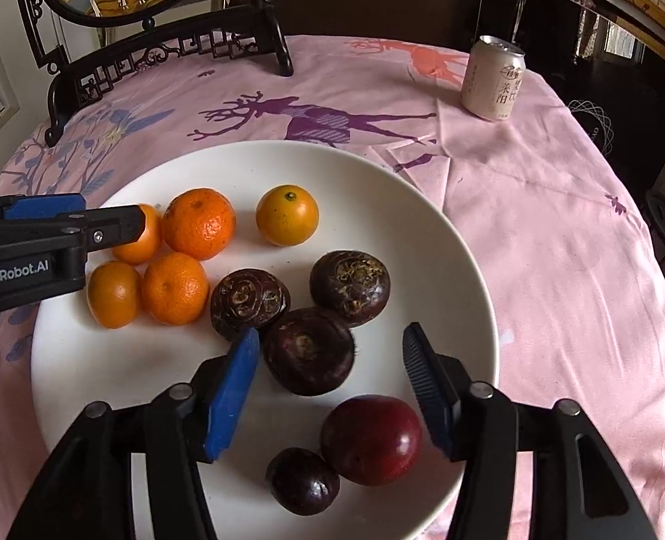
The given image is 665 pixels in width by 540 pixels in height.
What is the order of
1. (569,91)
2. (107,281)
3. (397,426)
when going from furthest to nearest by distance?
(569,91) > (107,281) > (397,426)

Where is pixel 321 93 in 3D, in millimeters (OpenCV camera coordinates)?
(-12, -193, 307)

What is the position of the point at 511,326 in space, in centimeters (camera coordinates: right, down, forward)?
(10.6, 3.5, 16.4)

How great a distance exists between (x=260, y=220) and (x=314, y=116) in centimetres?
15.8

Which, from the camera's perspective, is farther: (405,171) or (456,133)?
(456,133)

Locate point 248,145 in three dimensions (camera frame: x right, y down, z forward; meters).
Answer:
(-0.058, -0.085, 0.200)

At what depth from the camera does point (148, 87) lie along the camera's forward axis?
1.139ft

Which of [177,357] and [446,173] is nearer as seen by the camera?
[177,357]

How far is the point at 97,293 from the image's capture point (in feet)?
0.446

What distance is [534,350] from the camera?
0.154 meters

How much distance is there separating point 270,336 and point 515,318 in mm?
141

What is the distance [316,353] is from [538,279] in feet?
0.510

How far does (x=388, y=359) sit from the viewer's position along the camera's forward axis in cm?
15.2

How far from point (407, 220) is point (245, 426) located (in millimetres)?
140

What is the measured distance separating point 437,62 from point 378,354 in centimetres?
44.2

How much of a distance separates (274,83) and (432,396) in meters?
0.370

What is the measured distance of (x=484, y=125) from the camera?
0.283m

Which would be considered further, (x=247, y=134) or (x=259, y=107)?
(x=259, y=107)

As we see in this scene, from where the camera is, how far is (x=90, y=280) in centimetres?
13.8

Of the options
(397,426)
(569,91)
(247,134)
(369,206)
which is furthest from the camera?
(569,91)

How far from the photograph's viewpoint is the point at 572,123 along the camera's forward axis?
29.9 centimetres

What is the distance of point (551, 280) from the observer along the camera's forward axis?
17.9 cm

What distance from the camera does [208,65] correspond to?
37.6 centimetres
